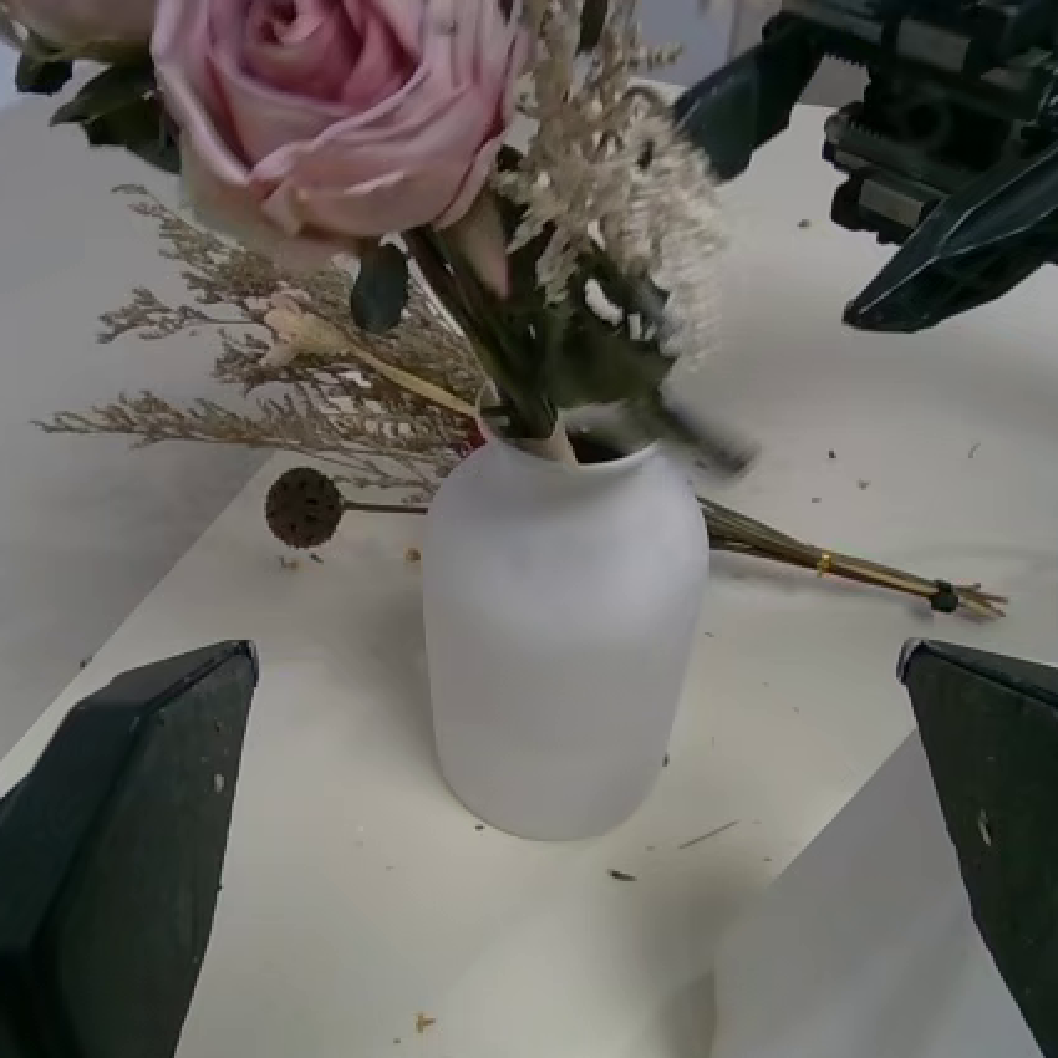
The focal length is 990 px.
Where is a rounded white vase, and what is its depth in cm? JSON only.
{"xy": [563, 571], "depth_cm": 22.2}
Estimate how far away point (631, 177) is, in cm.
15.2
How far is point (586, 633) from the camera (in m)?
0.228
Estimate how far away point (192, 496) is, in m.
0.402
